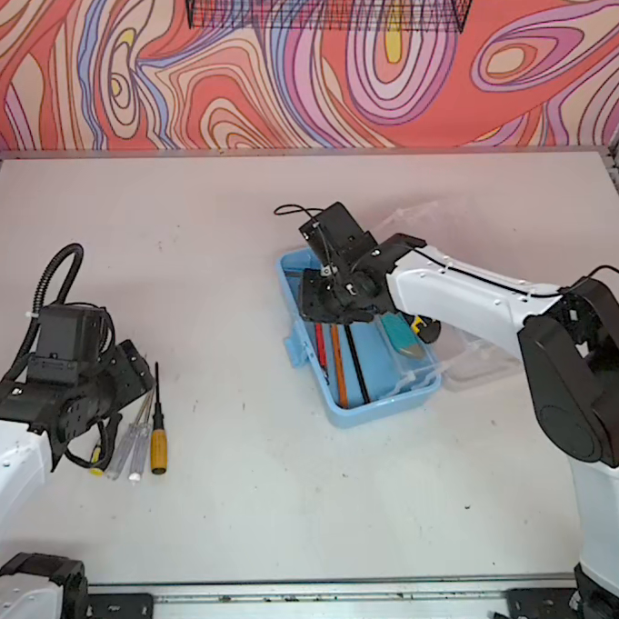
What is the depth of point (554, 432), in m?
0.57
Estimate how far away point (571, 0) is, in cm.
105.2
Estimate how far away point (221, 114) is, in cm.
121.7
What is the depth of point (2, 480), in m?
0.52
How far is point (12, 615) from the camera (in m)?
0.57
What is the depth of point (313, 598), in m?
0.78
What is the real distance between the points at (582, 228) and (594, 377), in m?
0.66
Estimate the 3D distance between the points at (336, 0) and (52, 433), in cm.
76.9
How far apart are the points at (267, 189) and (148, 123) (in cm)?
25.3
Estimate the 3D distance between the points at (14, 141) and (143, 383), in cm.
67.9
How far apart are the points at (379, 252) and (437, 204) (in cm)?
30.4
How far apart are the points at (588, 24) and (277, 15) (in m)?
0.51
